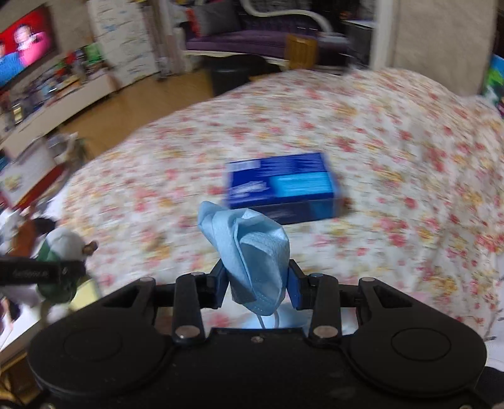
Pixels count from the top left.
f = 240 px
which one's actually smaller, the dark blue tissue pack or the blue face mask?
The blue face mask.
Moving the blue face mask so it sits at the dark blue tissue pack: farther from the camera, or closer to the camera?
Farther.
